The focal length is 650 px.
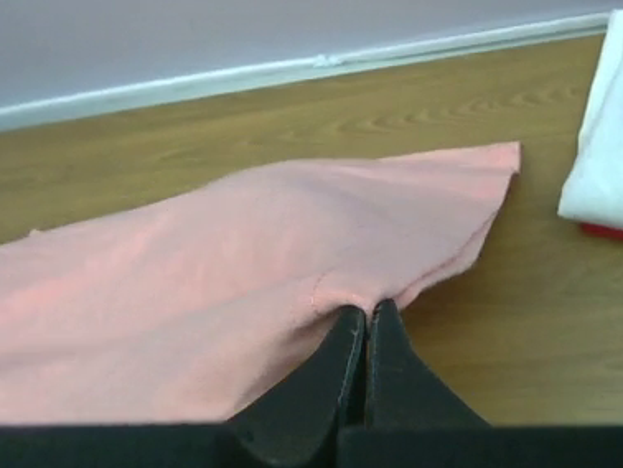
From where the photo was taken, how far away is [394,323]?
0.418 feet

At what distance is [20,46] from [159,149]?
0.577ft

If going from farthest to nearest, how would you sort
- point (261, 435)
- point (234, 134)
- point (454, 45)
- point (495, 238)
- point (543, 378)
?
point (234, 134) → point (454, 45) → point (495, 238) → point (543, 378) → point (261, 435)

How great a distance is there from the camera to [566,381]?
44.5 cm

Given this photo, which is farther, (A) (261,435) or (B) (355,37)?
(B) (355,37)

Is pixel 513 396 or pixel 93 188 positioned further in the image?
pixel 93 188

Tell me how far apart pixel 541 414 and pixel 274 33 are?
42.6 centimetres

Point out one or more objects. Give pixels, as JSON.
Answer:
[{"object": "cloth", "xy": [195, 307]}]

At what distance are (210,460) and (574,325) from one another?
18.42 inches

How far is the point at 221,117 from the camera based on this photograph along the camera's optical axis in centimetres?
67.0

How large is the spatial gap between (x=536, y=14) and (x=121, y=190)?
0.439 m

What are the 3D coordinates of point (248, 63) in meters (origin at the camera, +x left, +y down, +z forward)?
(0.064, -0.177, 0.682)

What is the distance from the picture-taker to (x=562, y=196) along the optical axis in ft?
1.492

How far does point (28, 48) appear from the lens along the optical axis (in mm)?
698

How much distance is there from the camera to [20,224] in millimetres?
708

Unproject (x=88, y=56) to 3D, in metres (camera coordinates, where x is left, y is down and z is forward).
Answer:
(0.229, -0.184, 0.701)

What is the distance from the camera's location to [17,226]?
2.325 ft

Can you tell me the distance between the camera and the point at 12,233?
707mm
